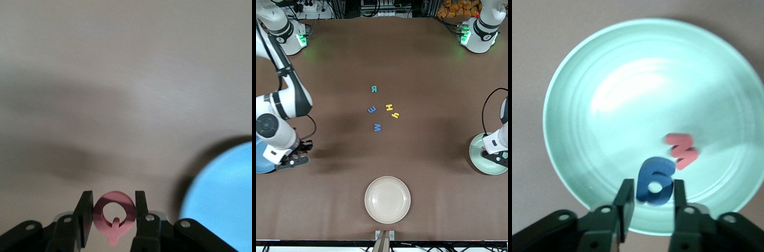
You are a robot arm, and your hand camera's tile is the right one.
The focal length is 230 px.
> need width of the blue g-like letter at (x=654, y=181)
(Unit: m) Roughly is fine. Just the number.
0.02
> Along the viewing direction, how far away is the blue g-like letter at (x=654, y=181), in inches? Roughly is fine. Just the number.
6
